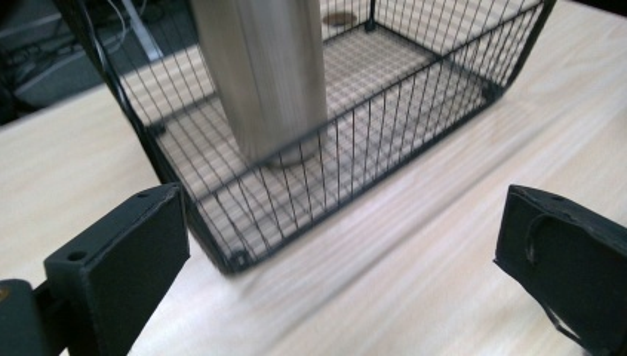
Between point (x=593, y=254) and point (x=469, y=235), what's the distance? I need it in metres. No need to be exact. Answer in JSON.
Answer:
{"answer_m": 0.20}
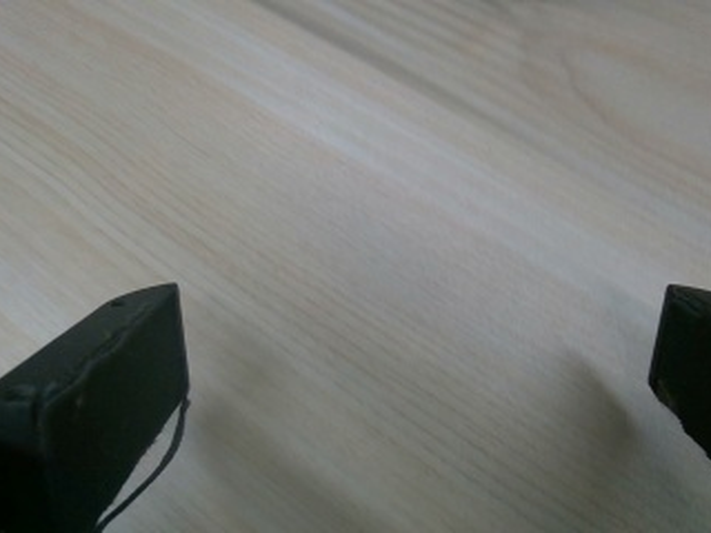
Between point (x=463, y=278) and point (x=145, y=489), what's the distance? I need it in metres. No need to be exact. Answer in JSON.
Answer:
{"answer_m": 0.09}
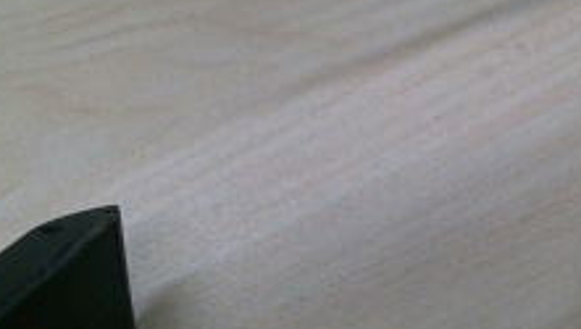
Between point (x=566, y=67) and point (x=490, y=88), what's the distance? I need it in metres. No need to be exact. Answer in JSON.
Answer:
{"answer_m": 0.02}
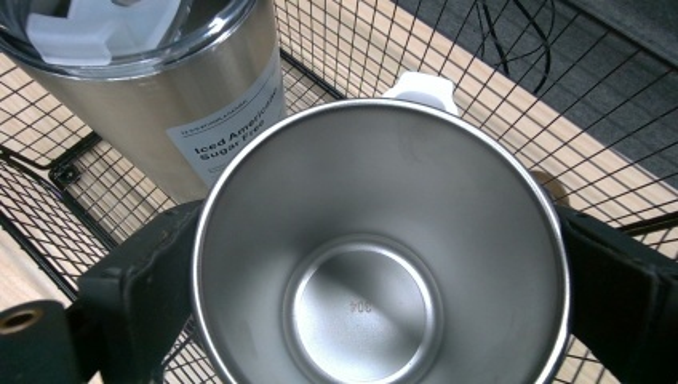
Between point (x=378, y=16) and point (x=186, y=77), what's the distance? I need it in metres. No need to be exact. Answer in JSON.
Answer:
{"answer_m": 0.29}
